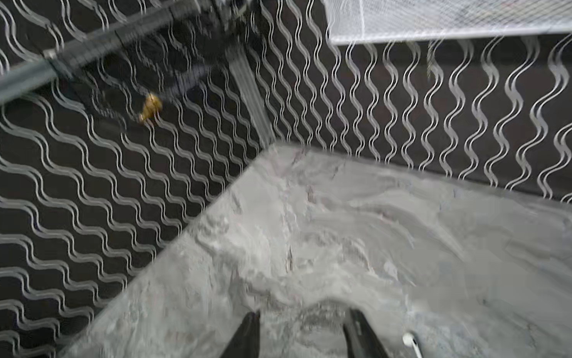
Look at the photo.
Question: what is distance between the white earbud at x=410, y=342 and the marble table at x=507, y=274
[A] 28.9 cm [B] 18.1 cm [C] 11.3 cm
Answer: [B] 18.1 cm

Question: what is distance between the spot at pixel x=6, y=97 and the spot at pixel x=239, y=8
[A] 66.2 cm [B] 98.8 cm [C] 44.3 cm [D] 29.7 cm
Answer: [C] 44.3 cm

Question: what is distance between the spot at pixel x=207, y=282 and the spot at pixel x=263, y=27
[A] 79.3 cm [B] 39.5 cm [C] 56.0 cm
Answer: [C] 56.0 cm

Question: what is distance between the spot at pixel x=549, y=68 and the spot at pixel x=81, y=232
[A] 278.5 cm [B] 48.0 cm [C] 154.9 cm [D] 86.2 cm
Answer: [D] 86.2 cm

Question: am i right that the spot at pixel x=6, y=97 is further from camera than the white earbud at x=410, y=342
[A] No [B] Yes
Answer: [B] Yes

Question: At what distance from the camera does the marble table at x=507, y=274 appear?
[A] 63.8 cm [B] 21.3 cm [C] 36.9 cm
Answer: [C] 36.9 cm

